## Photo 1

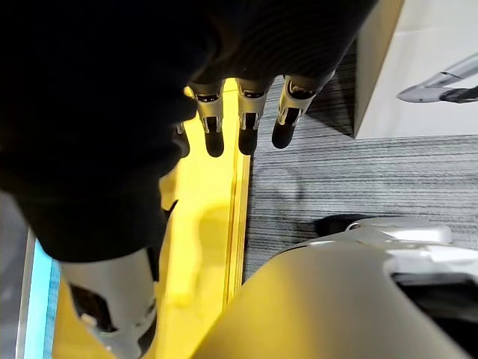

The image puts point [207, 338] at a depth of six centimetres.
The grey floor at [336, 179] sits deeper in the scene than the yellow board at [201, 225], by ten centimetres.
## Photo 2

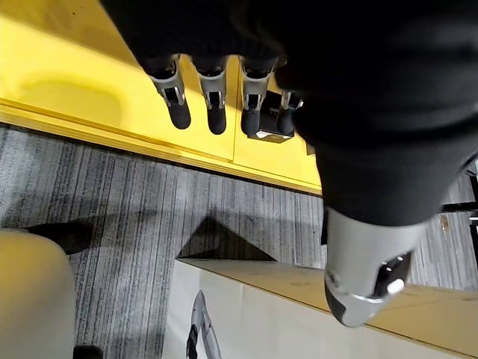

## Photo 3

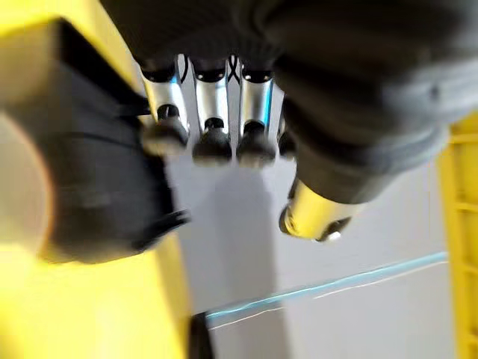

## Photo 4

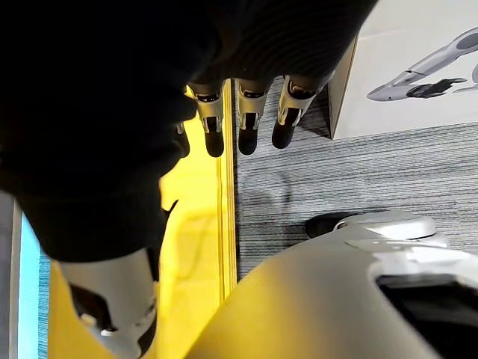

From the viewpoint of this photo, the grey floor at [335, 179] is fifty-three centimetres away.
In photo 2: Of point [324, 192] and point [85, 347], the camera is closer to point [324, 192].
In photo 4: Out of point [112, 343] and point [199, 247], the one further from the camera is point [199, 247].
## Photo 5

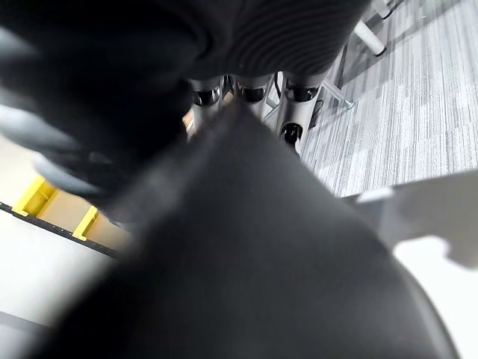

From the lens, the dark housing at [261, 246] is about six centimetres away.
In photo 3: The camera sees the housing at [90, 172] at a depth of twelve centimetres.
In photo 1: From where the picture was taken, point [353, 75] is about fifty-four centimetres away.
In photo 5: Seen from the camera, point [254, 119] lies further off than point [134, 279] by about three centimetres.
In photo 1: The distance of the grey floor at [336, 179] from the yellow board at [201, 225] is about thirty-three centimetres.
